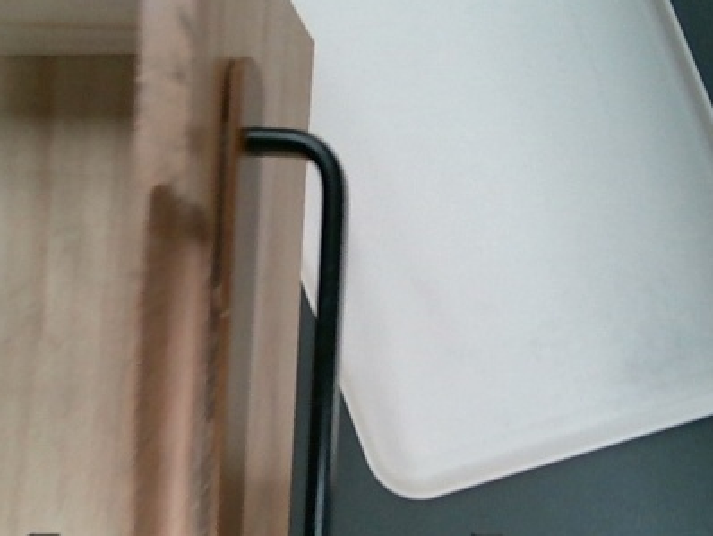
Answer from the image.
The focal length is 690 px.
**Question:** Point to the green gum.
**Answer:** I can't find the green gum in this picture.

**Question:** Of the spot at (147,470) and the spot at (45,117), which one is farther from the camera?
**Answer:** Farther: the spot at (45,117)

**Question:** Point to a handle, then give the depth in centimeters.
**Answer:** (328,343), 20 centimetres

